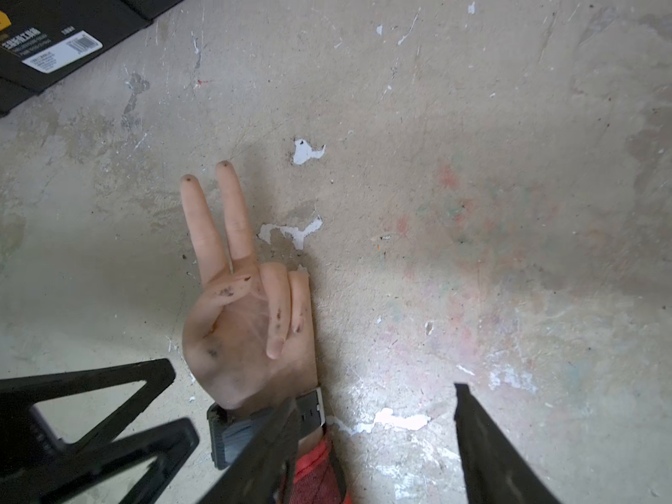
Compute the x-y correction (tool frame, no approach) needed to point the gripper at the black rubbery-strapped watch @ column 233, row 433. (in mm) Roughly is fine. left 90mm and down 86mm
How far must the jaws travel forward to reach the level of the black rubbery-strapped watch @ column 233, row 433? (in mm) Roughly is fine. 47mm
